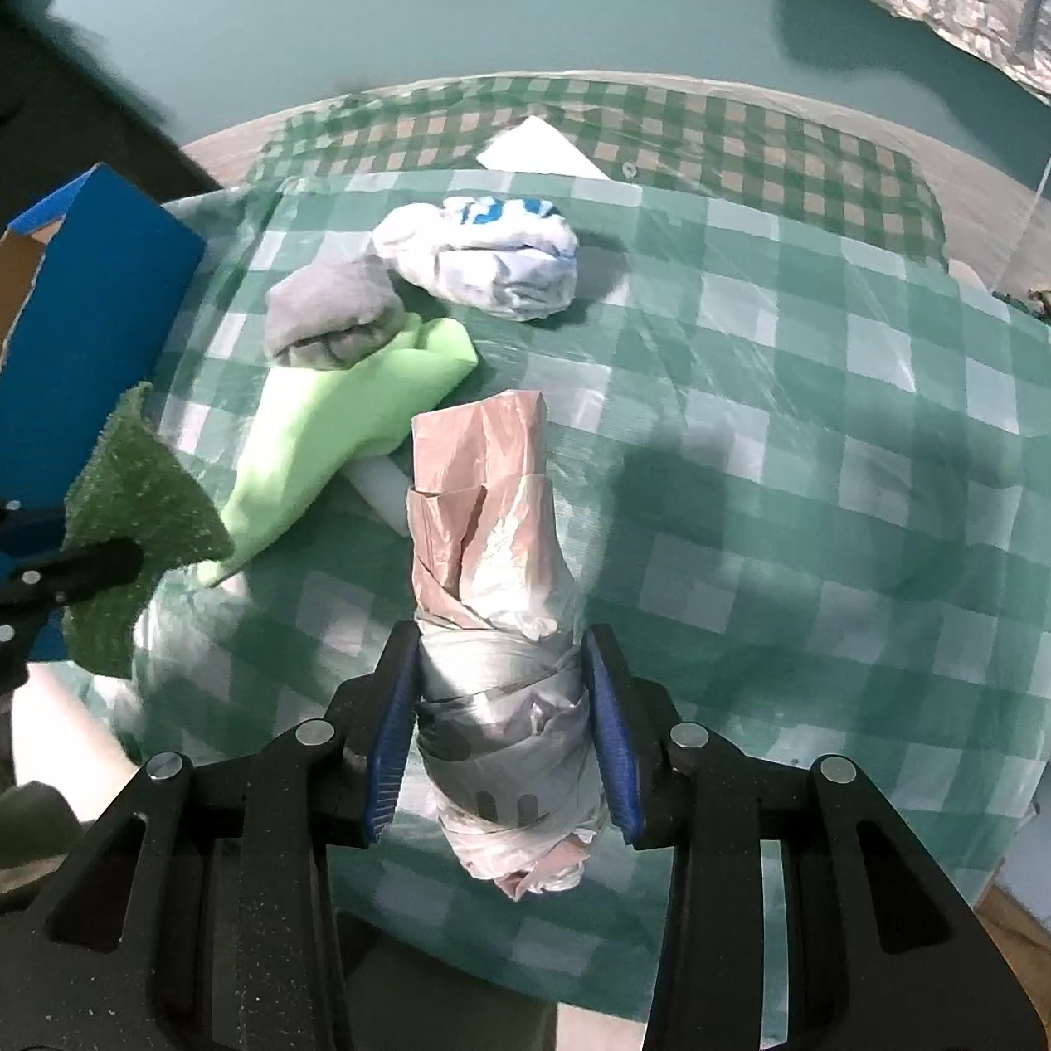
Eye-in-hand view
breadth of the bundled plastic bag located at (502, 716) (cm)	3.2
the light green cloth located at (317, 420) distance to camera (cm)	22.4
